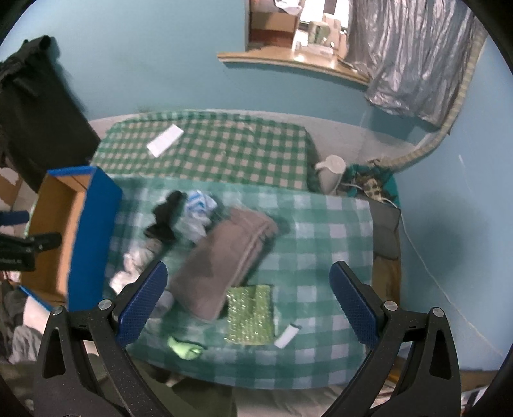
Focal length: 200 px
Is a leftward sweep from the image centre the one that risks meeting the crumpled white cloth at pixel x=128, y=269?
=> yes
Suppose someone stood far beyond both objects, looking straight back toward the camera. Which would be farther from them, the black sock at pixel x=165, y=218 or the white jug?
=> the black sock
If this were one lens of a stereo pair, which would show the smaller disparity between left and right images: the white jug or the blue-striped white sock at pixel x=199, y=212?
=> the white jug
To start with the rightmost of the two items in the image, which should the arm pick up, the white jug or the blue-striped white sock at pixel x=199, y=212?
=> the white jug
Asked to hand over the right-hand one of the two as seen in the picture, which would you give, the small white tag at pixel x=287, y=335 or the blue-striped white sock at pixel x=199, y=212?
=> the small white tag
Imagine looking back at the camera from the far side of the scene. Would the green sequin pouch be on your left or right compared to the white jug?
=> right
